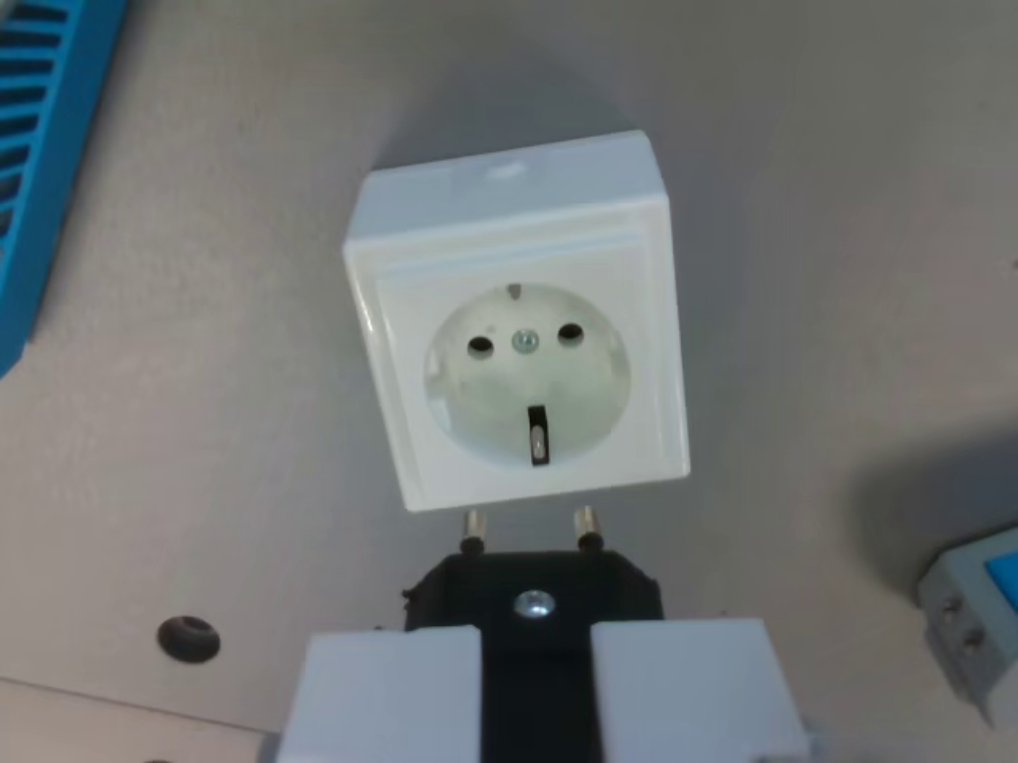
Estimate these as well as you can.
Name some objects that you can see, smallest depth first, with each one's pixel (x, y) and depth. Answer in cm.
- blue plastic basket: [54, 54], 18.5 cm
- white power socket: [517, 310], 19.6 cm

